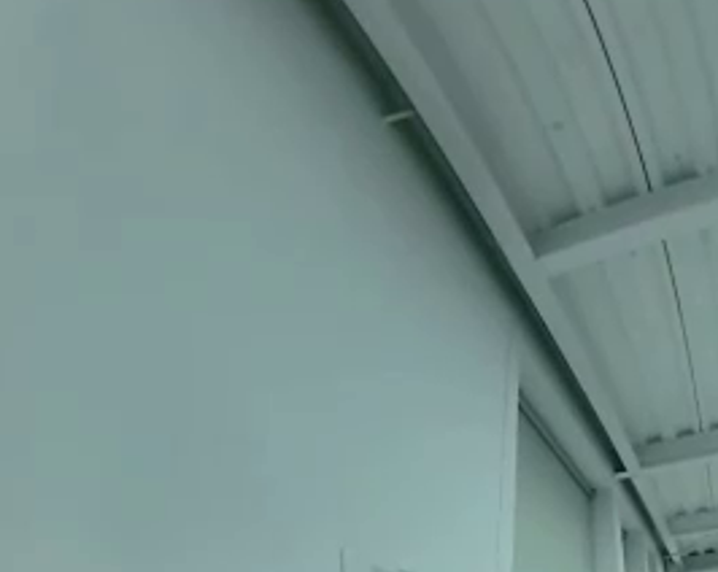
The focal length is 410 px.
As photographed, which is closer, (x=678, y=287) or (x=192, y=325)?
(x=192, y=325)

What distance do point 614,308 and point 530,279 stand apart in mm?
553

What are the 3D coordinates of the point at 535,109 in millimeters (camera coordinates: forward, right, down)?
(1318, 558, -639)

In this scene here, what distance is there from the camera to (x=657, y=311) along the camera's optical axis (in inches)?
61.38

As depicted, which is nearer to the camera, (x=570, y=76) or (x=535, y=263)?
(x=570, y=76)

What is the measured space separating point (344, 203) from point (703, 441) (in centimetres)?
262.6

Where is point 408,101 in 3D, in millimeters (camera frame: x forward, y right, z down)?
(1379, 137, -620)

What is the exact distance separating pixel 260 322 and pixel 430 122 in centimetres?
89.8

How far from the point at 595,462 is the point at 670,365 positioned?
755mm

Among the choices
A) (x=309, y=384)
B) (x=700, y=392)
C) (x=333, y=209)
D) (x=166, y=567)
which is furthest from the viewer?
(x=700, y=392)

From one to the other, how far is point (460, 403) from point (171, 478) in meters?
0.76

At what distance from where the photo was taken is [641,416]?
1.99 metres

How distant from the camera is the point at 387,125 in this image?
1.33m

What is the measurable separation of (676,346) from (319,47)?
198.7 centimetres

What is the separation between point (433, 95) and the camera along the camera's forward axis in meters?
1.23

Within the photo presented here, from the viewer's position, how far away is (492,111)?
137.9 centimetres

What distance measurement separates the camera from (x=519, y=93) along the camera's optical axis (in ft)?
4.29

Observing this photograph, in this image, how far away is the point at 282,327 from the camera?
71.4cm

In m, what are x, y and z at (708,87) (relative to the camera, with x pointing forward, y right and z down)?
(1.018, 1.059, -0.755)

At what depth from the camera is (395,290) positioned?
1.02m

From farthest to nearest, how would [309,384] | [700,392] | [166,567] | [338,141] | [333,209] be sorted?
[700,392] > [338,141] > [333,209] > [309,384] > [166,567]

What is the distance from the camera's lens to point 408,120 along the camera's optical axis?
1.45 m

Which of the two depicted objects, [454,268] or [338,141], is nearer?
[338,141]
